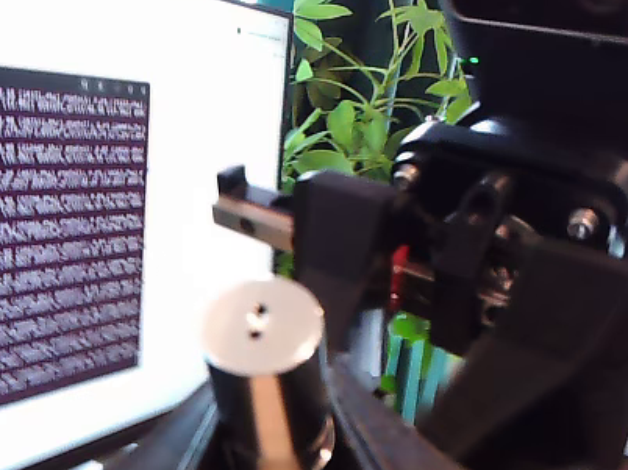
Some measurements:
> At what distance from the camera does the spot at pixel (108, 217) appear?
About 17.9 in
> How far off is the pointer located at (263, 327) from whoever took this picture?
About 3.6 in
> How distant is the spot at pixel (238, 211) from the pointer located at (263, 327)?
About 5.5 in
> Which of the two, the spot at pixel (335, 294) or the spot at pixel (250, 47), is further from the camera?
The spot at pixel (250, 47)
> Tell which is farther away: the spot at pixel (196, 439) or the spot at pixel (560, 344).
The spot at pixel (560, 344)
